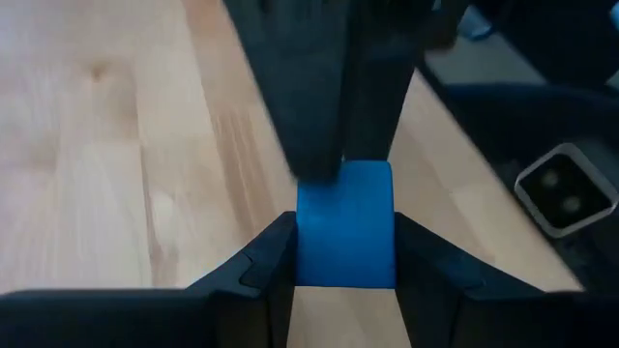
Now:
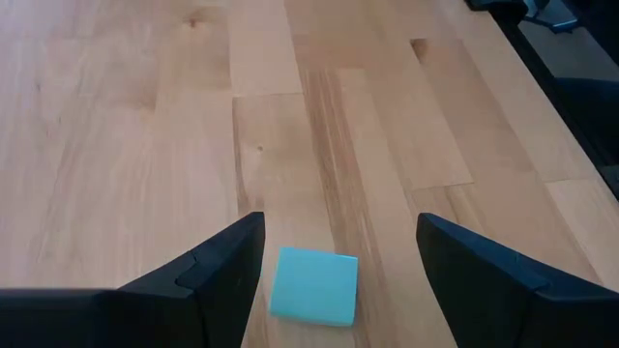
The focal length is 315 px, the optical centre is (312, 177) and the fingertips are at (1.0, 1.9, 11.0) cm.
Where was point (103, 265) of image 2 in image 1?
out of view
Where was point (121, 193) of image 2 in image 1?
[17, 263]
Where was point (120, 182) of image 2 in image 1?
[16, 250]
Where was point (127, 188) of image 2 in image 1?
[24, 256]
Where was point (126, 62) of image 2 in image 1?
[22, 122]
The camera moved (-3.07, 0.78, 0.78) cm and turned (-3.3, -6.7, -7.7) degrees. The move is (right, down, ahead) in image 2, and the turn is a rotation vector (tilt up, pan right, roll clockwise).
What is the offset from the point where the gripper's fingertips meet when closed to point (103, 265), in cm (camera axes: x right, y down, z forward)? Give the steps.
In image 1: out of view, so can't triangulate
Estimated depth ≈ 14.7 cm
Right of the camera ≈ -9.9 cm
Down from the camera ≈ 4.2 cm
Offset = (right, down, depth) − fingertips = (-9.9, 4.2, 14.7) − (1.0, 1.9, 11.0) = (-10.9, 2.3, 3.7) cm
Is that point where the fingertips would close? no
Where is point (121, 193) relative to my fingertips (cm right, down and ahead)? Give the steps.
In image 1: (17, 263)
Lens distortion: small
Corrected for the turn = (17, 263) rotated by (3.3, 6.7, 7.7) degrees = (75, 203)
Parallax in x = 75 − 121 = -46 px
Pixels from centre = 75 − 312 = -237 px
Depth = (focal length × move right − pixels from centre × move ahead) / parallax = (315 × (-3.07) − (-237) × 0.78) / (-46) = (-967.05 − (-184.86)) / (-46) = -782.19 / (-46) = 17.0 cm
Right of the camera = (x − centre x) × depth / focal length = (121 − 312) × 17.0 / 315 = -10.3 cm
Down from the camera = (y − centre y) × depth / focal length = (193 − 177) × 17.0 / 315 = 0.9 cm
Offset = (right, down, depth) − fingertips = (-10.3, 0.9, 17.0) − (1.0, 1.9, 11.0) = (-11.3, -1.0, 6.0) cm
Is that point where the fingertips would close? no
